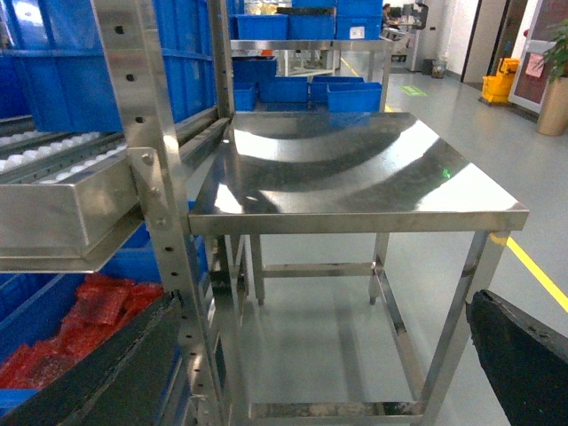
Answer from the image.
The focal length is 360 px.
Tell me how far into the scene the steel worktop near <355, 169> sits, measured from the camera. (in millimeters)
Approximately 716 mm
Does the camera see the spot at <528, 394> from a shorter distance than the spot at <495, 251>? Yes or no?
Yes
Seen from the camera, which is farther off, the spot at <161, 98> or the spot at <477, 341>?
The spot at <161, 98>
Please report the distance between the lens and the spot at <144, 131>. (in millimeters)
Approximately 443 mm
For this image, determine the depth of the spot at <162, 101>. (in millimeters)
Approximately 444 mm
